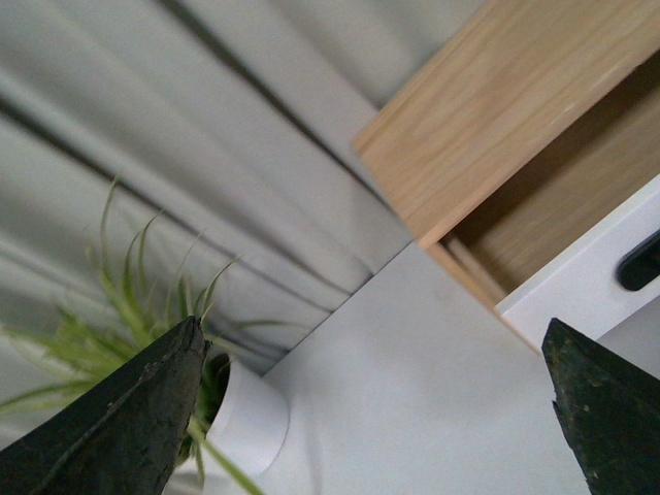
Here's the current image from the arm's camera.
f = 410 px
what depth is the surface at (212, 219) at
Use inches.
About 22.0 in.

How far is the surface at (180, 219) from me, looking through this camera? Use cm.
About 55.1 cm.

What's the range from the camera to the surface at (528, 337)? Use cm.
About 25.8 cm.

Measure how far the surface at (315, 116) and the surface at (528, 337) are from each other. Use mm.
About 372 mm.

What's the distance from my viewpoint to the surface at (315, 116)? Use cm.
About 51.6 cm.

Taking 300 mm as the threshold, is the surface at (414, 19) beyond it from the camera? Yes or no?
Yes.

